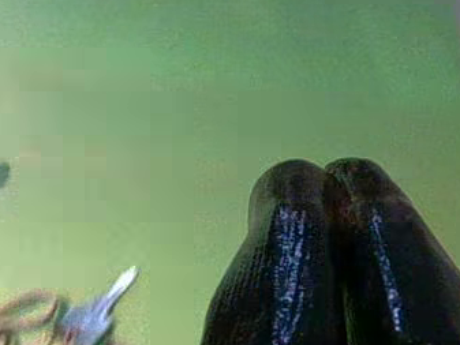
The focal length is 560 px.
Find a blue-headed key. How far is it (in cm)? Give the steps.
Location: (85, 321)
Edge pixels: (72, 336), (137, 272)
Size in pixels = √((137 - 72)² + (336 - 272)²) = 91 px
Actual size ≈ 4.1 cm
Depth = focal length × actual size / size in pixels = 560 × 4.1 / 91 = 25.2 cm
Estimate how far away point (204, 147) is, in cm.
33.6
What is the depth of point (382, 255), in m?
0.069
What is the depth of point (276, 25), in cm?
43.1
